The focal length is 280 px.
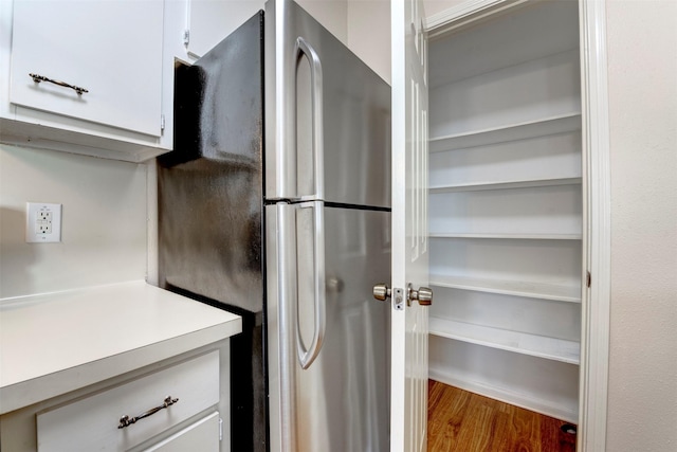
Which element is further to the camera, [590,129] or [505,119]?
[505,119]

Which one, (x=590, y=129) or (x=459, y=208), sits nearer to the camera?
(x=590, y=129)

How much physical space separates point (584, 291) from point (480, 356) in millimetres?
1131

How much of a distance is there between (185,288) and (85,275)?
37 cm

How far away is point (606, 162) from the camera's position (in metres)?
0.98

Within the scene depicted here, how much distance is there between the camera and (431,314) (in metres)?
2.13

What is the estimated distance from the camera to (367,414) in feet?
3.31

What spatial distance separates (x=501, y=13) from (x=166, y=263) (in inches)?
71.4

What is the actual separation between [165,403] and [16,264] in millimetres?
727

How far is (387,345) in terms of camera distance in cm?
117

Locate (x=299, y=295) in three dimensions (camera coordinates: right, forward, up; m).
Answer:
(-0.10, 0.74, -0.18)

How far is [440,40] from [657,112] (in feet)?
3.59

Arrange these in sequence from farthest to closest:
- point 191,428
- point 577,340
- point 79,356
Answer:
point 577,340 → point 191,428 → point 79,356

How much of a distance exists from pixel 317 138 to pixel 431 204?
1570mm

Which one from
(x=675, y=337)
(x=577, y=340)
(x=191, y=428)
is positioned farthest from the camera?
(x=577, y=340)

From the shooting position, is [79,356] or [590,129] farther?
[590,129]

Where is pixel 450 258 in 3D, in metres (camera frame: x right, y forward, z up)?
(0.83, 2.09, -0.24)

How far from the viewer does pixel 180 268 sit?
1.04 m

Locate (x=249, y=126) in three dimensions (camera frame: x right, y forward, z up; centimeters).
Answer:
(-24, 77, 27)

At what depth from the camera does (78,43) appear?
29.9 inches

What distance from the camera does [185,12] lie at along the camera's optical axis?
3.29ft

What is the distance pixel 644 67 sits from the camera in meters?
0.93

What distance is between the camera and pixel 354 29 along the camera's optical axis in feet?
6.09
